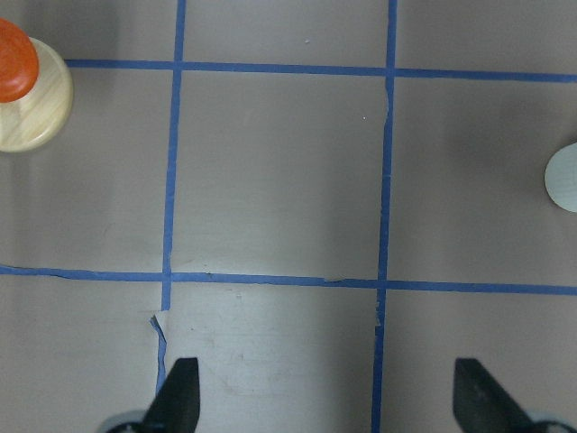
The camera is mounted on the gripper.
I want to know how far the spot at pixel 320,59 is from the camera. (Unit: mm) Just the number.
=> 472
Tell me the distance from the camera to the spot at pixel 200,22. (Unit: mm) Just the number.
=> 474
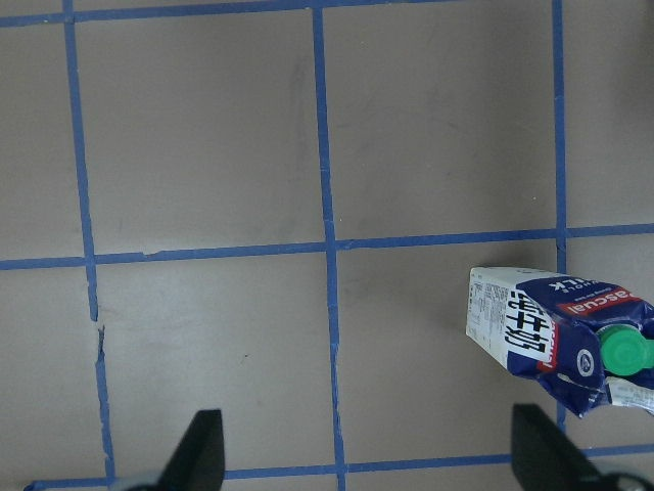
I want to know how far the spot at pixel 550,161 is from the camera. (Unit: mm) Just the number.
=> 479
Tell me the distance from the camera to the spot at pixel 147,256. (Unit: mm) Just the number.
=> 483
